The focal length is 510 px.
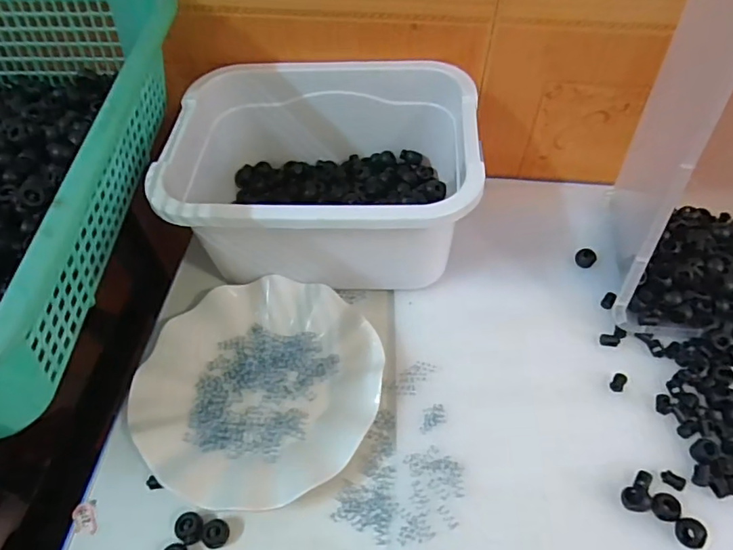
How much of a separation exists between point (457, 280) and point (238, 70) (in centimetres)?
27.1

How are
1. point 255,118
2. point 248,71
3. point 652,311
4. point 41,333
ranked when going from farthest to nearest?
point 255,118, point 248,71, point 652,311, point 41,333

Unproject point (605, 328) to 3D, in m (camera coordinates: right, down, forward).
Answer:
(0.201, 0.045, 0.429)

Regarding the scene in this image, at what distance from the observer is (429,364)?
41.1cm

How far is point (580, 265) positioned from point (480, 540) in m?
0.26

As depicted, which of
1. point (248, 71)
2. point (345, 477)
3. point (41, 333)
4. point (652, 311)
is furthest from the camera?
point (248, 71)

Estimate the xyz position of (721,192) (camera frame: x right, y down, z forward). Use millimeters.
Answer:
(338, -79, 487)

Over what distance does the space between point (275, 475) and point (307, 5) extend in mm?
388

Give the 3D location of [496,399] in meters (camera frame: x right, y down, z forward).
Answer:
(0.100, 0.095, 0.392)

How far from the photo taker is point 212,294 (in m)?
0.44

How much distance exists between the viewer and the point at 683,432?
37.5 centimetres

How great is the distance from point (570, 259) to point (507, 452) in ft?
0.66

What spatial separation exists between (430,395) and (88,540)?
259 mm

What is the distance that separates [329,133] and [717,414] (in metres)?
0.41

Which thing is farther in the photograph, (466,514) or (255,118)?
(255,118)

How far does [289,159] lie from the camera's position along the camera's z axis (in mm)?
539

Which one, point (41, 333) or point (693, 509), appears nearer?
point (41, 333)

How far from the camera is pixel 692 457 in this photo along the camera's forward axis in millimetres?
364

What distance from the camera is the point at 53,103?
1.396ft

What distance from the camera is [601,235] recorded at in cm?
48.8

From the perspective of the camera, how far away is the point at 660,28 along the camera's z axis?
0.41 meters

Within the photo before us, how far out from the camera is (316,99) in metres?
0.49

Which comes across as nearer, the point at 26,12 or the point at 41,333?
the point at 41,333
